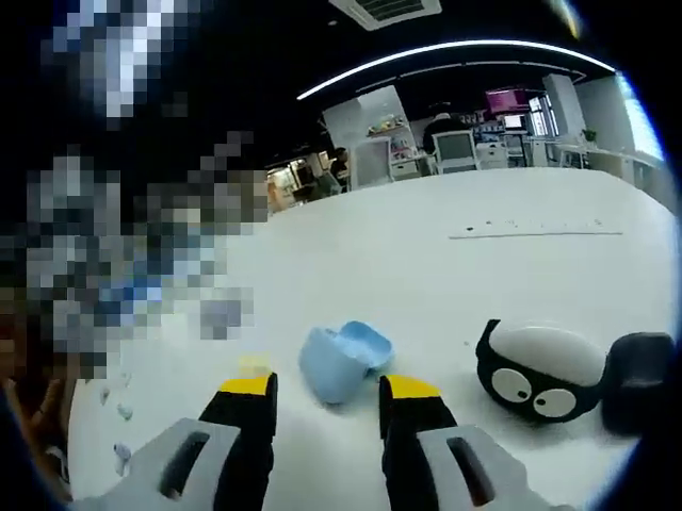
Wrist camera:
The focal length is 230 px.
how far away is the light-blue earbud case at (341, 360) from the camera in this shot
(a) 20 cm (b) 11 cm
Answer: (b) 11 cm
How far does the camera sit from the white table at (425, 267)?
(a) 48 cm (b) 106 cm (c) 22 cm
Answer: (c) 22 cm
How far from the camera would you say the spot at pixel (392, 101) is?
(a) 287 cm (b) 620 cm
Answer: (a) 287 cm
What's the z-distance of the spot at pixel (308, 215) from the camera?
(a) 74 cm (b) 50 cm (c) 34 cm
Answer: (a) 74 cm
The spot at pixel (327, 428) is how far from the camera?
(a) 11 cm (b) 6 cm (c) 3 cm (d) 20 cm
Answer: (a) 11 cm
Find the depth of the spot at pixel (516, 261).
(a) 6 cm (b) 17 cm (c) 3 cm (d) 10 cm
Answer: (b) 17 cm
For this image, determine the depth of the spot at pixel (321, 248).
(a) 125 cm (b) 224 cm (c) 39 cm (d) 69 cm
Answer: (c) 39 cm
